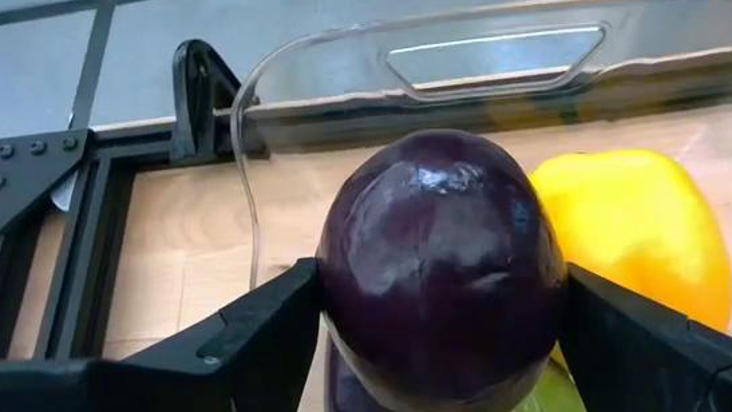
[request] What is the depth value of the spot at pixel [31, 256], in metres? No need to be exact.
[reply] I'd estimate 0.27 m.
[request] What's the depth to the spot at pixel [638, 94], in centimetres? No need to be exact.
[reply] Roughly 23 cm.
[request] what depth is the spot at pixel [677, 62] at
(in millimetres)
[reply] The spot at pixel [677, 62] sits about 222 mm away.
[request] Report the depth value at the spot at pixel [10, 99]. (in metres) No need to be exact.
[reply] It's roughly 1.71 m from the lens.
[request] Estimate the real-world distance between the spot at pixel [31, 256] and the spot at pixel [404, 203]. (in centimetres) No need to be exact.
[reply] About 27 cm.
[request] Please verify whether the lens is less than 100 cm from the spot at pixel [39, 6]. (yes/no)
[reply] No
